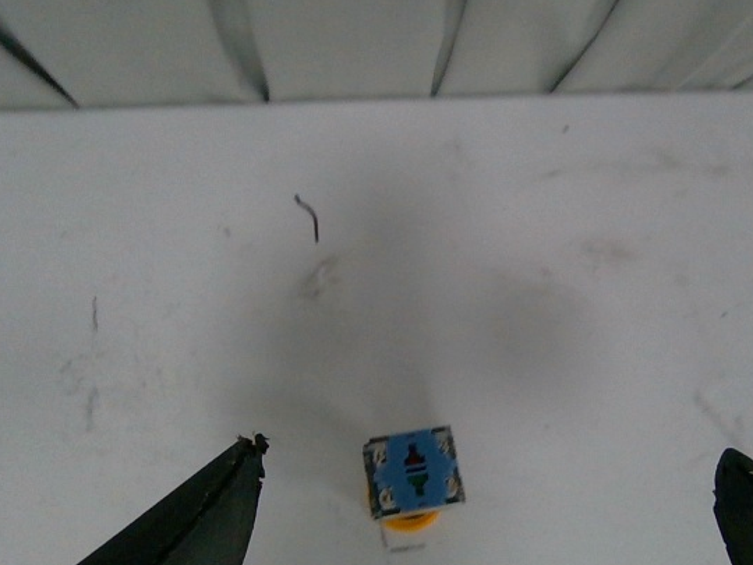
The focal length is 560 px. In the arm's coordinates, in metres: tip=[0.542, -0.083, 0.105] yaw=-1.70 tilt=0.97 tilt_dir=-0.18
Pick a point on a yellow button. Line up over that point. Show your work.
Yellow button: at (416, 479)
Where the gripper would land: (426, 519)
Gap right in the image ≈ -0.004 m
Gap up in the image ≈ 0.014 m
Image right, in the arm's axes = (cos(yaw), sin(yaw)) = (cos(-1.70), sin(-1.70)) = (-0.129, -0.992)
Image up, in the arm's axes = (-sin(yaw), cos(yaw)) = (0.992, -0.129)
Move = gap right * image right + gap up * image up = -0.004 * (-0.129, -0.992) + 0.014 * (0.992, -0.129) = (0.014, 0.002) m
New position = tip + move = (0.542, -0.083) + (0.014, 0.002) = (0.556, -0.081) m
Length of the move = sqrt(0.014^2 + 0.002^2) = 0.014 m
Already lined up (within 0.02 m)? 0.014 < 0.02, so yes
